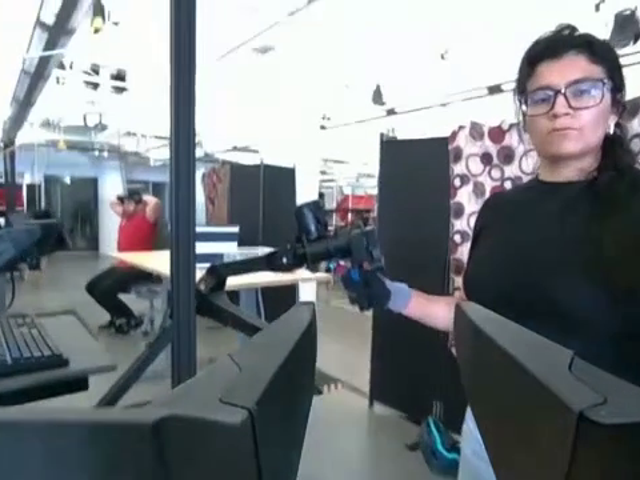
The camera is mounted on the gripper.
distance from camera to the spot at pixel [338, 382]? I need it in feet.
About 11.1 feet from the camera.

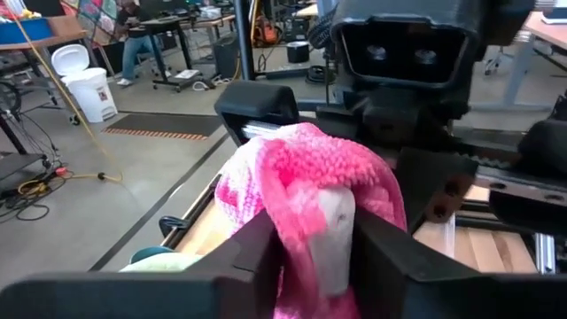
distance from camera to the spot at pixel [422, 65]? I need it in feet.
About 0.4 feet from the camera.

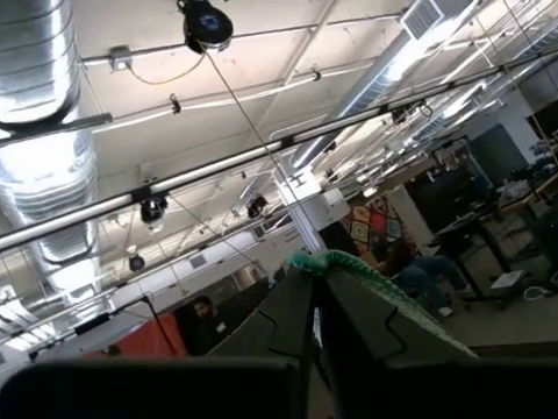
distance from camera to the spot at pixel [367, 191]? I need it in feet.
About 18.9 feet from the camera.

